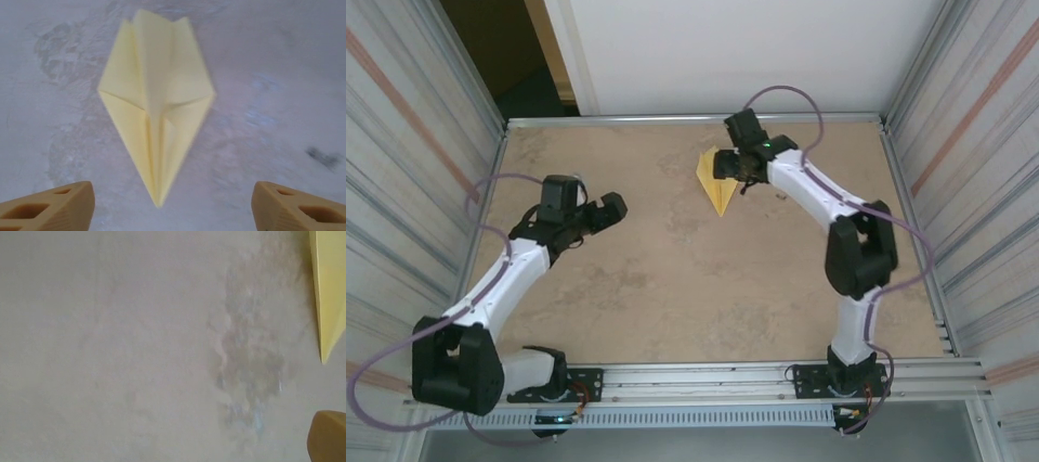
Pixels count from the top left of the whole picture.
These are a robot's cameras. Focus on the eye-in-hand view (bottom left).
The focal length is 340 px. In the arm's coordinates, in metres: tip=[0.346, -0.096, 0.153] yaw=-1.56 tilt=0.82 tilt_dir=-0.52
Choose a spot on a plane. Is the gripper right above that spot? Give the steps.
Plane: pixel (339, 248)
Spot straight below the gripper: (36, 404)
Error right in the picture ~ 0.281 m
Error up in the picture ~ 0.146 m
Picture right, in the arm's axes = (cos(yaw), sin(yaw)) = (cos(-1.56), sin(-1.56)) = (0.011, -1.000)
Picture up, in the arm's axes = (-sin(yaw), cos(yaw)) = (1.000, 0.011)
Move = error right * picture right + error up * picture up = 0.281 * (0.011, -1.000) + 0.146 * (1.000, 0.011) = (0.149, -0.279) m
Target = tip + move = (0.346, -0.096) + (0.149, -0.279) = (0.495, -0.375) m
Length of the move = sqrt(0.149**2 + (-0.279)**2) = 0.316 m
Lined up (within 0.02 m)? 0.316 >= 0.02, so no
